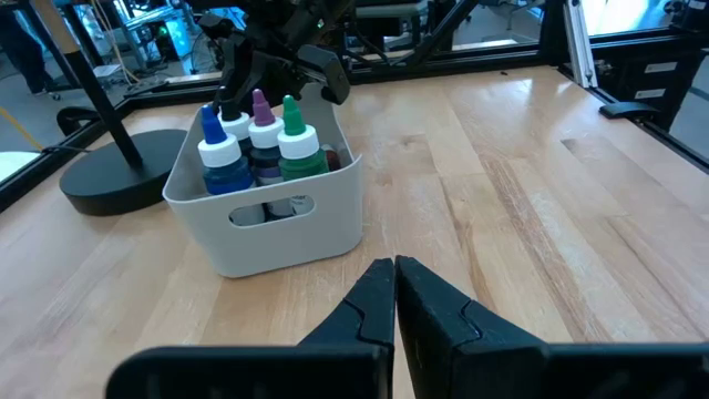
In this picture, how far from the camera is the point at (550, 231) in cm?
28.3
Now find how far the point at (550, 231) is from the point at (23, 331). I need it in cm.
40.3
Looking at this photo, what's the depth of the point at (667, 311) in cm?
21.8
